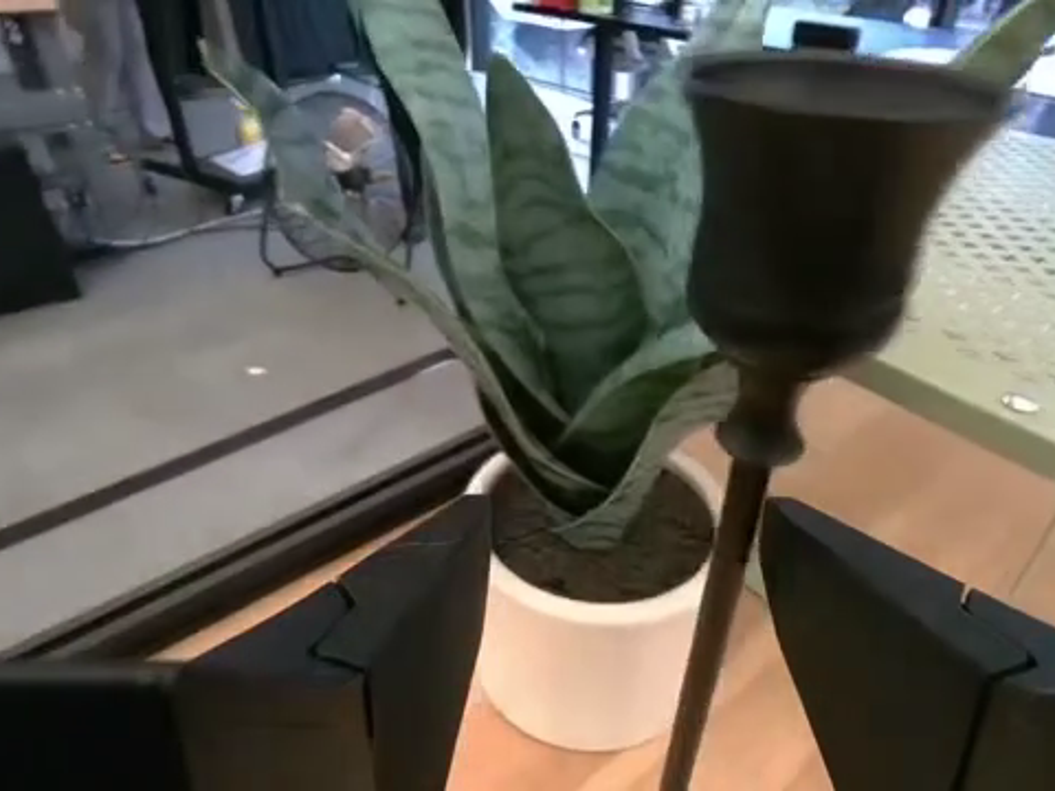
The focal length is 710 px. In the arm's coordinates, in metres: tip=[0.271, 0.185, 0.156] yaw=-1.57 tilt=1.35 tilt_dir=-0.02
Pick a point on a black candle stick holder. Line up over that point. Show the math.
Black candle stick holder: pixel (842, 135)
Going straight down, the gripper lands at: (624, 527)
Gap right in the picture ~ 0.011 m
Gap up in the picture ~ -0.019 m, ignoring height (the point only appears above the landing spot because of the viewpoint)
Picture right, in the arm's axes = (cos(yaw), sin(yaw)) = (cos(-1.57), sin(-1.57)) = (0.001, -1.000)
Picture up, in the arm's axes = (-sin(yaw), cos(yaw)) = (1.000, 0.001)
Move = gap right * picture right + gap up * picture up = 0.011 * (0.001, -1.000) + (-0.019) * (1.000, 0.001) = (-0.019, -0.011) m
New position = tip + move = (0.271, 0.185) + (-0.019, -0.011) = (0.252, 0.174) m
Length of the move = sqrt((-0.019)**2 + (-0.011)**2) = 0.022 m
Lined up already (within 0.02 m)? 0.022 >= 0.02, so no
